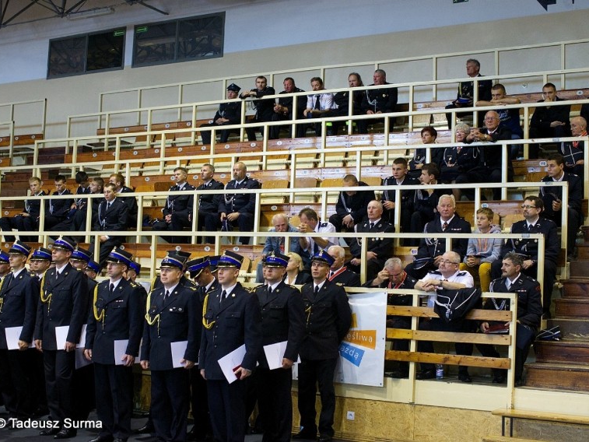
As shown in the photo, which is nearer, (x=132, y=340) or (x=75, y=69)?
(x=132, y=340)

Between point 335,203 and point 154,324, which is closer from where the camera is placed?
point 154,324

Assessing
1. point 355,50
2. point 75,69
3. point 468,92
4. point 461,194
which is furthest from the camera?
point 75,69

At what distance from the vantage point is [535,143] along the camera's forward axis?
9462 millimetres

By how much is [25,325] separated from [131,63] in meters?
10.7

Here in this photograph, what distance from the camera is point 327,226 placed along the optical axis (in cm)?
883

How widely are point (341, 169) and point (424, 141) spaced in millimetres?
1302

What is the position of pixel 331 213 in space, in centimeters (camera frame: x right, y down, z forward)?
(46, -9, 996)

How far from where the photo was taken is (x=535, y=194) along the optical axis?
9.38 metres

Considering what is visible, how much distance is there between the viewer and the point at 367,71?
49.2 feet

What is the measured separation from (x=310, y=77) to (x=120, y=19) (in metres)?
5.24

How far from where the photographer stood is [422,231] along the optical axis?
8684mm

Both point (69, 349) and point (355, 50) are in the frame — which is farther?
point (355, 50)

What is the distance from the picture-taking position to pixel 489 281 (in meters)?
7.50

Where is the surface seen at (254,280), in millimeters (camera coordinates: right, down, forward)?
(-452, 664, 9041)

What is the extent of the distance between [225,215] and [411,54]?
241 inches

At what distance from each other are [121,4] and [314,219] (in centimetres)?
1144

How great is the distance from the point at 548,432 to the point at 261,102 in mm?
8643

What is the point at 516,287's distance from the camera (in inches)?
276

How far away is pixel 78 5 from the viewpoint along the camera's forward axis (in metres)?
18.5

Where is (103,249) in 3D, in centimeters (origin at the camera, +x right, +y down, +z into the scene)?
(-237, 35, 1002)

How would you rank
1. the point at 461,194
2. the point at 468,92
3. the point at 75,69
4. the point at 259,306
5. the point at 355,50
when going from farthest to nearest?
the point at 75,69
the point at 355,50
the point at 468,92
the point at 461,194
the point at 259,306

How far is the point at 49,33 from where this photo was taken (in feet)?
62.6
